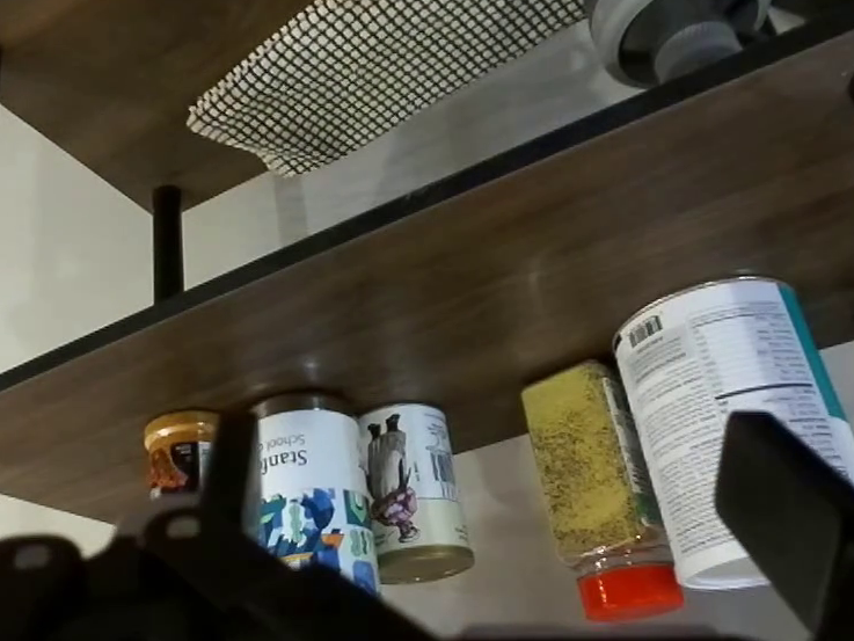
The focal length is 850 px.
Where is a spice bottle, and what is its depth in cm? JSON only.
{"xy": [589, 457], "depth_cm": 49.8}
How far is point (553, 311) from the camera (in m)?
0.464
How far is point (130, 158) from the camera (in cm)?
85.8
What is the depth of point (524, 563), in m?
0.710
